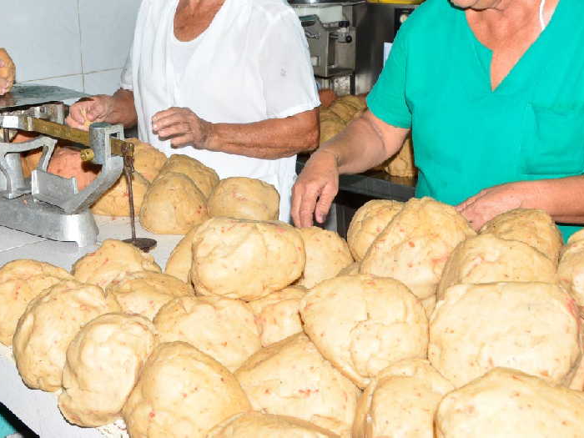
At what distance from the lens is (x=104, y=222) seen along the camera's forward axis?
2.54 m

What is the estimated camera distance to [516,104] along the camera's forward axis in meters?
2.24

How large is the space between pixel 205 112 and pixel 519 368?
232cm

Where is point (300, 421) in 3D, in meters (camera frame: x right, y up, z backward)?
(0.02, -0.36, -1.24)

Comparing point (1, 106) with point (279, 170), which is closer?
point (1, 106)

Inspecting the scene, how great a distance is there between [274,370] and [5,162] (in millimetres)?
1570

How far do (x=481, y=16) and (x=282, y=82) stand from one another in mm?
994

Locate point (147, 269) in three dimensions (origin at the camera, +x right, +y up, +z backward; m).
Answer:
(-0.38, -0.13, -1.82)

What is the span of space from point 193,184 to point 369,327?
1.25 metres

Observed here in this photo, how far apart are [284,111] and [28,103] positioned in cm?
114

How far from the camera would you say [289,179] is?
345cm

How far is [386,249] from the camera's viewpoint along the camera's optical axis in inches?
61.5

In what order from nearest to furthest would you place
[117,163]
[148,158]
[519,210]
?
[519,210]
[117,163]
[148,158]

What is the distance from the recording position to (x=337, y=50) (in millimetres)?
5041

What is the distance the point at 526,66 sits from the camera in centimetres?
220

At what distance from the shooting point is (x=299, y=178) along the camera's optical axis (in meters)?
2.28

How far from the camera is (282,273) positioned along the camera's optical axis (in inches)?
63.2

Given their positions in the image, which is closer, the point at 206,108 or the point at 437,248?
the point at 437,248

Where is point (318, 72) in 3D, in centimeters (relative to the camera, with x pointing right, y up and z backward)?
(19, 105, -500)

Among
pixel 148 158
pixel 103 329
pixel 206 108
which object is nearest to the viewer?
pixel 103 329

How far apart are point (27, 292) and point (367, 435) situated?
3.17 ft

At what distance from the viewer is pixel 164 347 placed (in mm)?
1351
